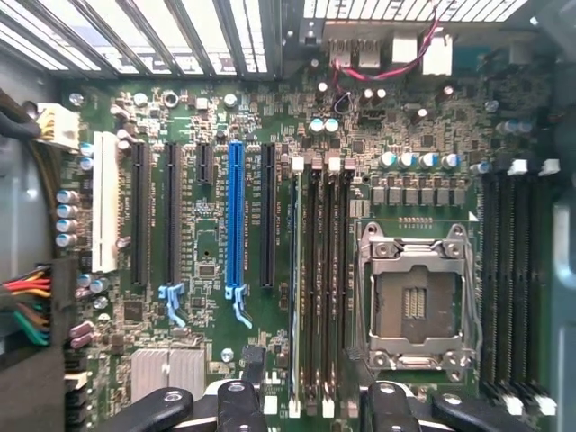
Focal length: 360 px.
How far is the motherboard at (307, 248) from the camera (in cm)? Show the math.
True size ≈ 31.8 cm
Endpoints: (61, 250), (545, 248)
Size in the image = sqrt((545 - 61)^2 + (250 - 248)^2) = 484 px
Distance = focal length * true size / size in the image = 360 * 31.8 / 484 = 23.7 cm
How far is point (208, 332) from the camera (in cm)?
23.1
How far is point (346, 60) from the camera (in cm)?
21.6
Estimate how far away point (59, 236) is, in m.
0.22
